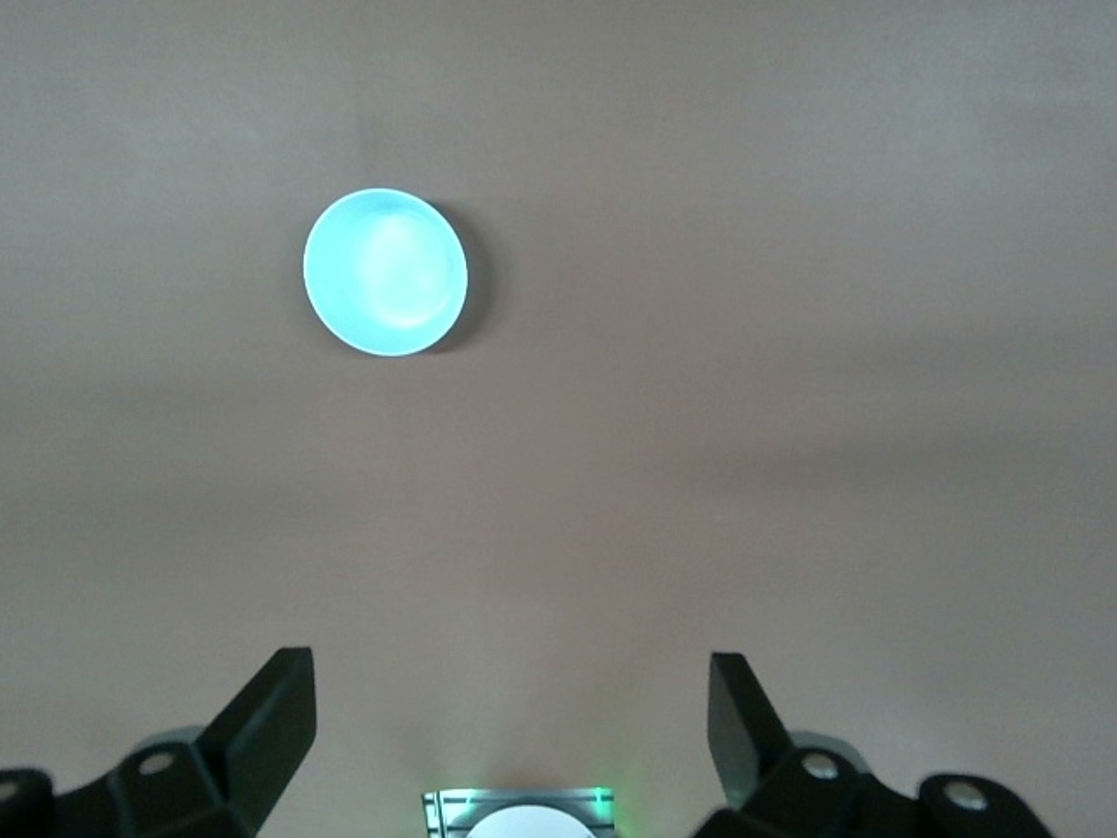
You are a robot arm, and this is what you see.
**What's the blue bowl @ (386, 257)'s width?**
0.122 m

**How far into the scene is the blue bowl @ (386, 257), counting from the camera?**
0.527 m

